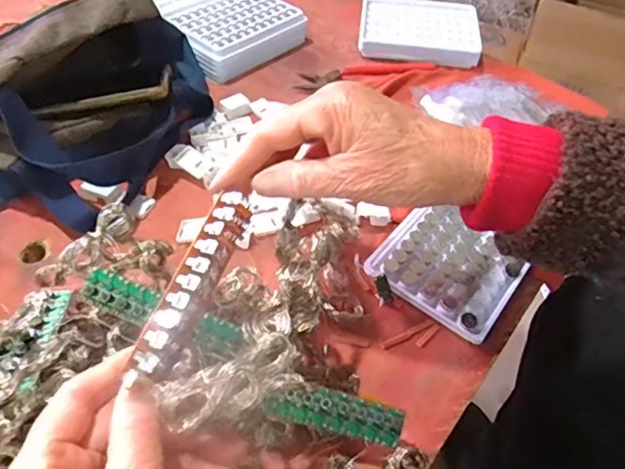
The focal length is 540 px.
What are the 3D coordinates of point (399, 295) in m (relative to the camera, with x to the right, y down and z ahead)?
(0.061, 0.042, 0.376)

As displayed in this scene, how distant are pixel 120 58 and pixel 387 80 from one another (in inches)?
10.24

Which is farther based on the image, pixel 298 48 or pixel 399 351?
pixel 298 48

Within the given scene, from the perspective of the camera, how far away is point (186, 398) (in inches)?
9.35

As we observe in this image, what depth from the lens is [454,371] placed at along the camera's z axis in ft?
1.141

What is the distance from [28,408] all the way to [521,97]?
0.475 metres

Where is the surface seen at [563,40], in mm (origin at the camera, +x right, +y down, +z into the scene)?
(586, -452, 1223)

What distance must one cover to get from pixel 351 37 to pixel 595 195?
1.368 ft

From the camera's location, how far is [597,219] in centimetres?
26.2

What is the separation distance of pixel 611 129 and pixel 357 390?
0.674ft

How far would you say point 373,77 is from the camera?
550 mm

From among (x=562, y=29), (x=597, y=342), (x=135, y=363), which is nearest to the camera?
(x=135, y=363)

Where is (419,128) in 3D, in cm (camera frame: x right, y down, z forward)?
(5.4, -5.4, 27.1)

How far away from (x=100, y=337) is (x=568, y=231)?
0.264 meters

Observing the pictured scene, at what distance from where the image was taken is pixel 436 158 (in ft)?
0.874

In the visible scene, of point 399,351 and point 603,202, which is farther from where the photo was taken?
point 399,351

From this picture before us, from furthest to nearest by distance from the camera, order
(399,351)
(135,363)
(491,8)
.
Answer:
(491,8) > (399,351) > (135,363)

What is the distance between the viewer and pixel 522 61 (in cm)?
131.7

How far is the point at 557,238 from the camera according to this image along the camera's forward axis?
27.3cm

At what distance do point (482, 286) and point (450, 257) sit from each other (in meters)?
0.031

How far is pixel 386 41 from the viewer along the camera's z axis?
1.871 feet

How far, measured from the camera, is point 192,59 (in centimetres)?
52.8

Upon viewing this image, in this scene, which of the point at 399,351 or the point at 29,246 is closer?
the point at 399,351
